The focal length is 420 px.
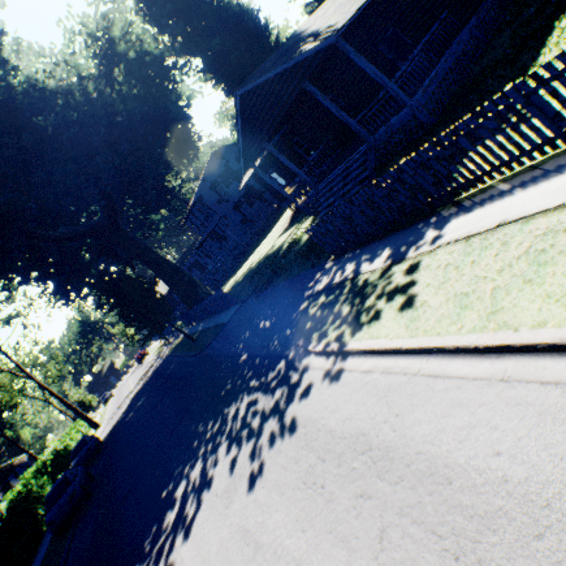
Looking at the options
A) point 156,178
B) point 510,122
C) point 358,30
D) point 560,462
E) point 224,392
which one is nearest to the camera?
point 560,462

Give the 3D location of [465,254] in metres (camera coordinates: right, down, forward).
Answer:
(2.73, -0.47, 6.52)

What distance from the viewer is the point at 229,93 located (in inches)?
1035

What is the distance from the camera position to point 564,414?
3782 mm

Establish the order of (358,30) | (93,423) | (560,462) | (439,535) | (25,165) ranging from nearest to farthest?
(560,462) < (439,535) < (358,30) < (25,165) < (93,423)

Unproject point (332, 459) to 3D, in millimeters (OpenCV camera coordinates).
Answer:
(646, 2373, 6092)

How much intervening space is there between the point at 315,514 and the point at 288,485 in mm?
1037

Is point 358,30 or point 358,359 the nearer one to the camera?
point 358,359

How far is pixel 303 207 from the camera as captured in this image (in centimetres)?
2299

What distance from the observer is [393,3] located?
632 inches

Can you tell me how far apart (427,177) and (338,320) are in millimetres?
3389

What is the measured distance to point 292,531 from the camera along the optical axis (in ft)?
19.0

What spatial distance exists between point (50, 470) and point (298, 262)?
140 feet

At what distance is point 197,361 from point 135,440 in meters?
4.66

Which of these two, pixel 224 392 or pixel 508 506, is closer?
pixel 508 506

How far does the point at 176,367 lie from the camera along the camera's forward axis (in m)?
27.6

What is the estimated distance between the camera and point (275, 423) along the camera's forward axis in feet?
27.9

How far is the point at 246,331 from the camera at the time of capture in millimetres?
16343

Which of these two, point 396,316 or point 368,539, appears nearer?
point 368,539

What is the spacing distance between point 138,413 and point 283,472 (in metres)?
23.3

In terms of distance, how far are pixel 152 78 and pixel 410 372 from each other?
2648cm

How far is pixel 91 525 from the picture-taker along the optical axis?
16240 millimetres

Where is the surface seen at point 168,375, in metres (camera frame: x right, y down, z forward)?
(-7.70, 6.02, 28.16)
